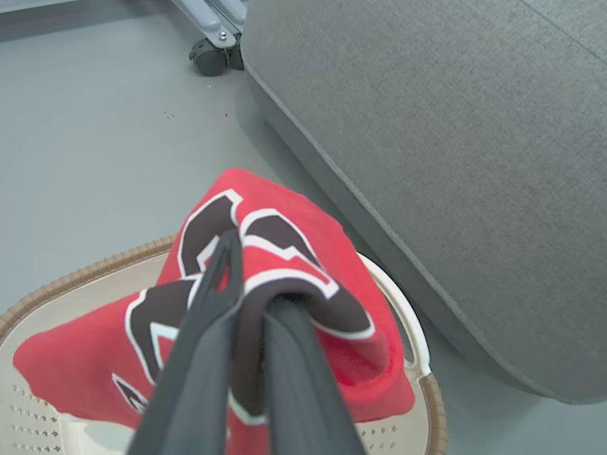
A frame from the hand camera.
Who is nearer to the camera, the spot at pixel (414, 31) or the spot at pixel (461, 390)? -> spot at pixel (414, 31)
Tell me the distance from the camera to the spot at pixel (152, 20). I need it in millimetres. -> 683
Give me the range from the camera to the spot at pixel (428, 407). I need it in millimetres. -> 301
